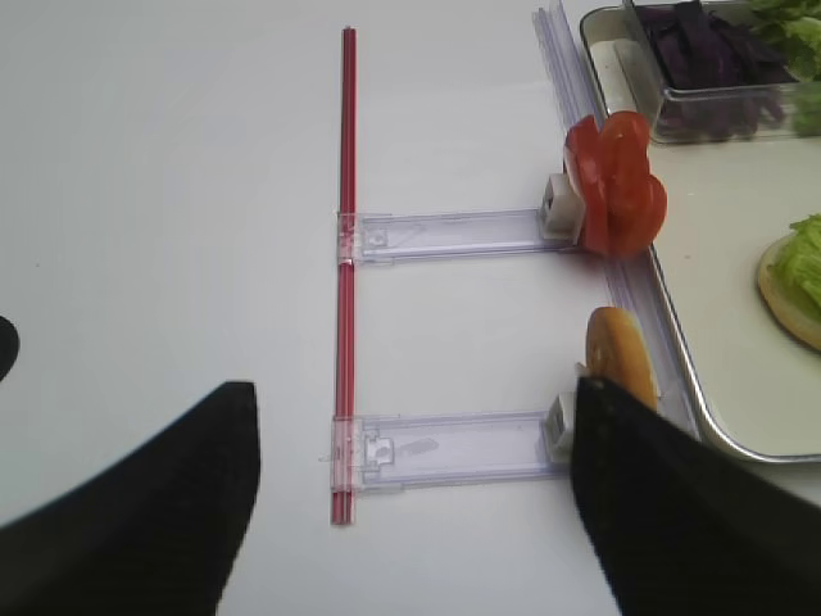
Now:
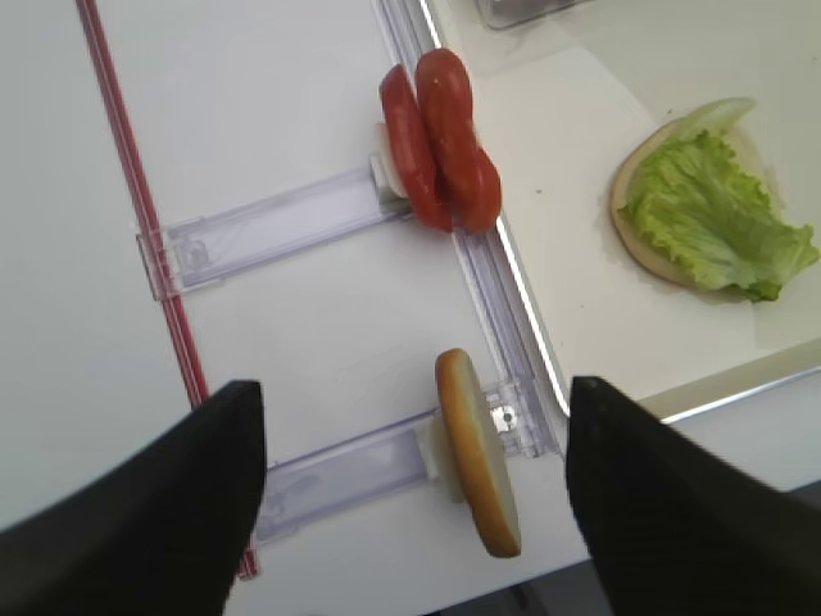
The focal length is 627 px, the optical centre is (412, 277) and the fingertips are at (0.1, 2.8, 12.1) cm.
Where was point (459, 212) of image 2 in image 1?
[617, 236]
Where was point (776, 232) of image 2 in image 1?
out of view
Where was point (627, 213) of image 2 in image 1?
[777, 270]
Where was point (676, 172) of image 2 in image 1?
out of view
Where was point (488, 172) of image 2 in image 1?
[657, 188]
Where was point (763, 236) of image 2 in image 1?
out of view
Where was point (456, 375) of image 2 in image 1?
[619, 321]
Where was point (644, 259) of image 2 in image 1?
[788, 321]
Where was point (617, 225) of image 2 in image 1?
[763, 292]
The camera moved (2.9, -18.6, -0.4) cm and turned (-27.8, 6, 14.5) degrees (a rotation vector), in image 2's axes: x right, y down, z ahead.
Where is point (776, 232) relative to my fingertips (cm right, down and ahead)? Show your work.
Match in image 1: out of view, so can't triangulate
Depth by eye ≈ 31.1 cm
Right of the camera ≈ 17.9 cm
Down from the camera ≈ -2.2 cm
From the fingertips = (right, down, depth) - fingertips = (17.9, -2.2, 31.1) - (0.1, 2.8, 12.1) = (17.8, -5.0, 19.0) cm
Is that point where the fingertips would close? no
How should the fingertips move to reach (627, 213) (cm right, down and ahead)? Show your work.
Match in image 1: (777, 270)
Lens distortion: small
Without the rotation = (777, 270) rotated by (27.8, -6, -14.5) degrees = (691, -150)
Parallax in y = -150 - 213 = -363 px
Pixels from centre = -150 - 277 = -427 px
Depth = (focal length * move down - pixels from centre * move ahead) / parallax = (627 * (-18.6) - (-427) * (-0.4)) / (-363) = (-11662.2 - 170.8) / (-363) = -11833 / (-363) = 32.6 cm
Right of the camera = (x - centre x) * depth / focal length = (627 - 412) * 32.6 / 627 = 11.2 cm
Down from the camera = (y - centre y) * depth / focal length = (213 - 277) * 32.6 / 627 = -3.3 cm
From the fingertips = (right, down, depth) - fingertips = (11.2, -3.3, 32.6) - (0.1, 2.8, 12.1) = (11.1, -6.1, 20.5) cm
Is that point where the fingertips would close? no
